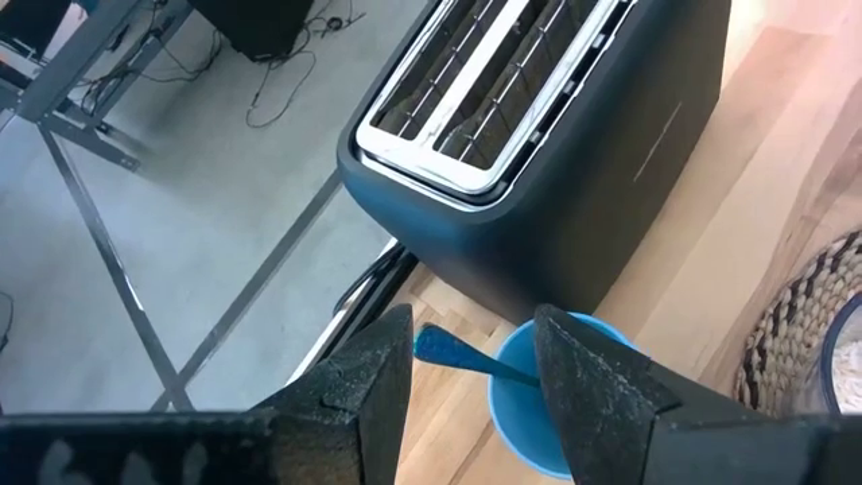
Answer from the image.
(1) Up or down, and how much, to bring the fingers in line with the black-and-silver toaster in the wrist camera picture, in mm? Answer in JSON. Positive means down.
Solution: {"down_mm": -21}
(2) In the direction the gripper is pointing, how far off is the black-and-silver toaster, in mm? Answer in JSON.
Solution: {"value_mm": 86}
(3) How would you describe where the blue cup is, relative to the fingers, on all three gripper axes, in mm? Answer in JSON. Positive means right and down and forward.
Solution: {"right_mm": 35, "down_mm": 110, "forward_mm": 95}
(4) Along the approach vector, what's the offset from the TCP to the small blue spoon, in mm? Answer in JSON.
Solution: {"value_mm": 84}
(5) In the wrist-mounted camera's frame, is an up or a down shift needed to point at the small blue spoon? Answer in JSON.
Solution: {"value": "down"}
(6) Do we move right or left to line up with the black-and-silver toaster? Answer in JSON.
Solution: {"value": "right"}
